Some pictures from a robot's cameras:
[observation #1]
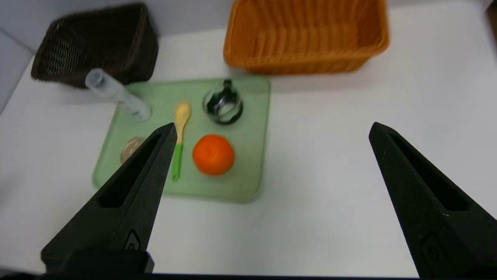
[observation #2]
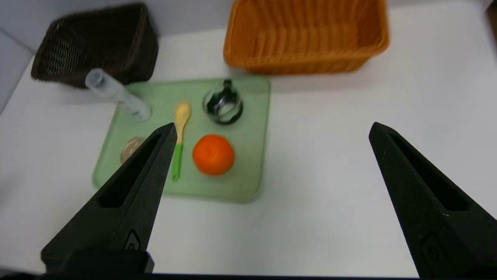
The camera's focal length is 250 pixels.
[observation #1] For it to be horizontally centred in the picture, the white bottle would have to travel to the right.
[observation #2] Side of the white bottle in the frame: left.
